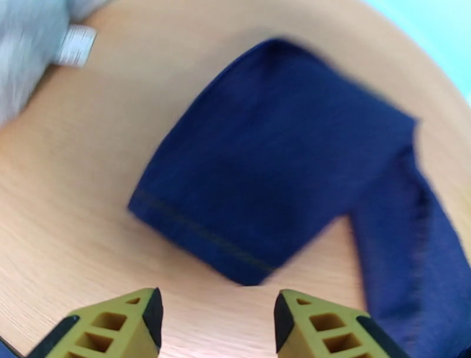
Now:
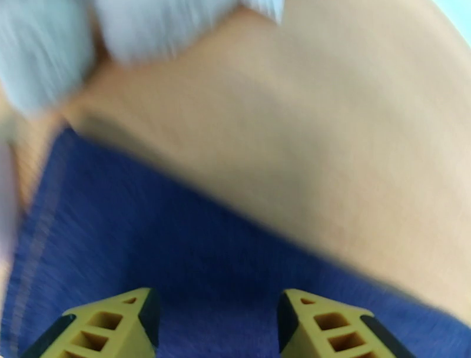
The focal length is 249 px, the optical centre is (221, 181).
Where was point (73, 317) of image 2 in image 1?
on the gripper
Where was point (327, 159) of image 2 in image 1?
[107, 166]
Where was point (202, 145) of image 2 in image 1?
[34, 171]
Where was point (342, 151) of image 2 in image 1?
[121, 157]
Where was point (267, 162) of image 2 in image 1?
[67, 176]
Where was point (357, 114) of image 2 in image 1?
[137, 121]
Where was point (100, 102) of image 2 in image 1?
out of view
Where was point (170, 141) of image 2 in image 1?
[21, 172]
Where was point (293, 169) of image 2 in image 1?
[83, 178]
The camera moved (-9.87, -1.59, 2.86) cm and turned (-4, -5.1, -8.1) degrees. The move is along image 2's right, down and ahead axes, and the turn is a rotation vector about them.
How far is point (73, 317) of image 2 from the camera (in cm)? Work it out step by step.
Match in image 1: it moves with the camera, so can't triangulate
Depth ≈ 6.0 cm
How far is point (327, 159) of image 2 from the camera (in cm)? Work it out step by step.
Match in image 1: (107, 166)
Lens distortion: too large to triangulate
Depth ≈ 10.5 cm
